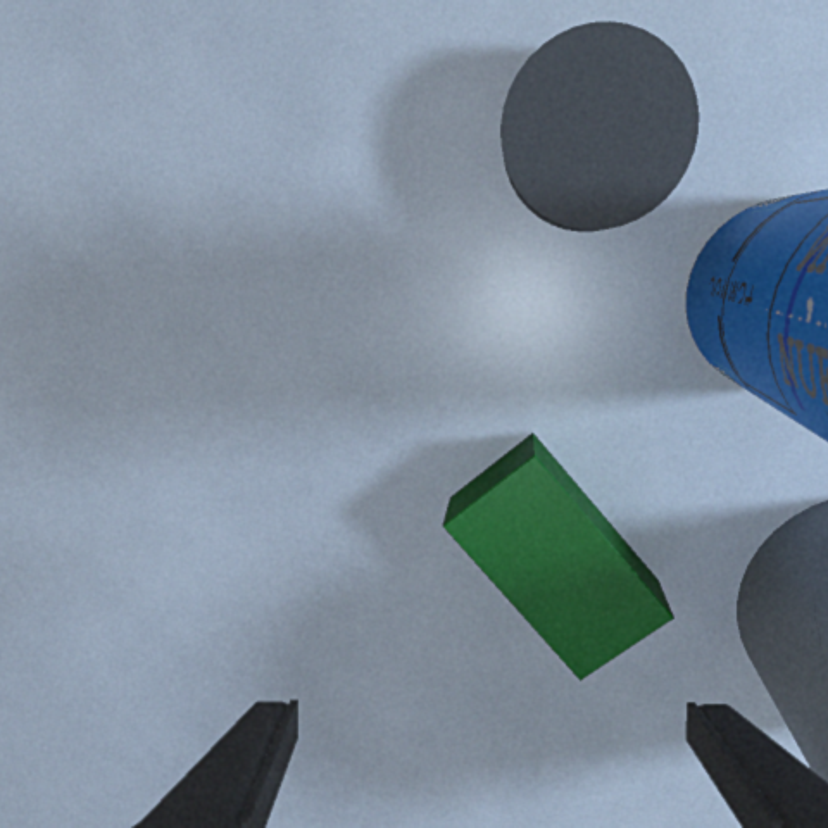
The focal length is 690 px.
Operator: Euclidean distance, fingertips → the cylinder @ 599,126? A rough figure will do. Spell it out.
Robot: One hundred thirty-four millimetres
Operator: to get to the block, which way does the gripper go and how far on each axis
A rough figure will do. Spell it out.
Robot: Right twenty-four millimetres, up three millimetres, forward eighty-one millimetres
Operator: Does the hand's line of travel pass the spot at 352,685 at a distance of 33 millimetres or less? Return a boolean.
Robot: False
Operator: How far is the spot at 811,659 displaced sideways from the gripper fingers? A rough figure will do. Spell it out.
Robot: Right eighty-one millimetres
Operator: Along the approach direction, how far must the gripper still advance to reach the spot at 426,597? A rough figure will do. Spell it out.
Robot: One hundred thirteen millimetres
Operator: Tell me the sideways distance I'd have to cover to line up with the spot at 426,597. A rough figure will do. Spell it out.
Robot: Left thirteen millimetres
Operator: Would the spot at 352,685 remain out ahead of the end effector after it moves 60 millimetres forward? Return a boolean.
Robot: True
